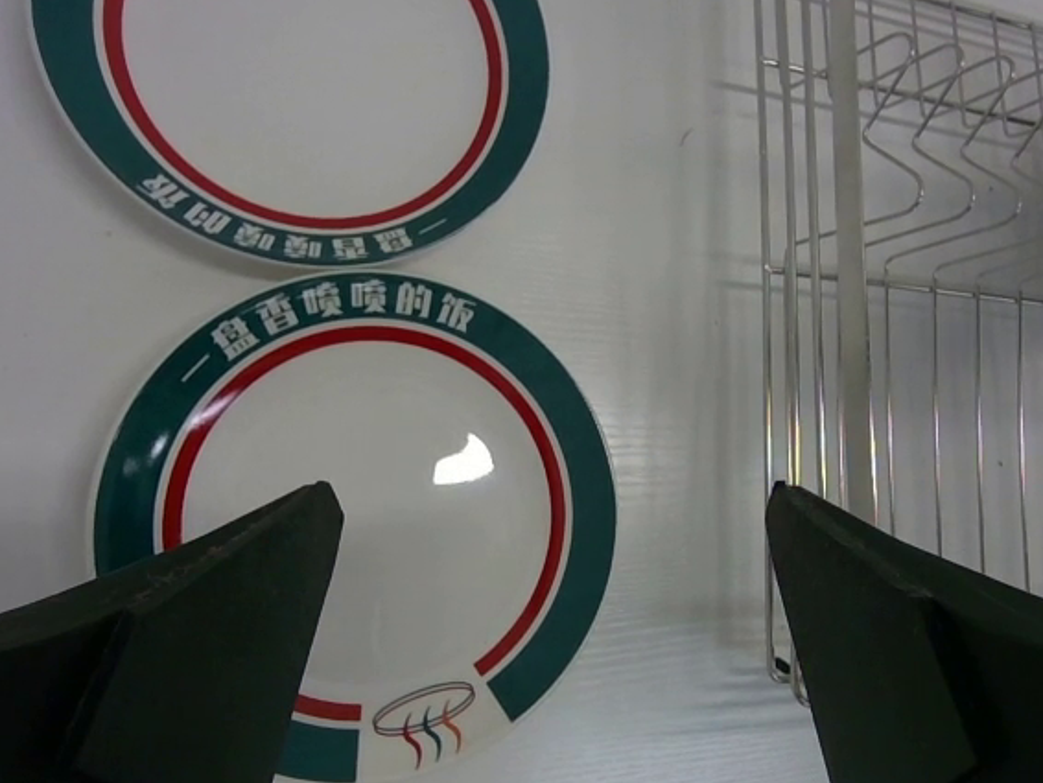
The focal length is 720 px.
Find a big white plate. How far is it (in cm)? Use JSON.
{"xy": [387, 387], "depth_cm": 30.2}
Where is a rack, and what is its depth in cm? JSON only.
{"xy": [953, 397], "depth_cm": 40.0}
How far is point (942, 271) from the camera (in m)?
0.407
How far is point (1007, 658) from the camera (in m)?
0.066
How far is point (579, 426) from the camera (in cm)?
31.7
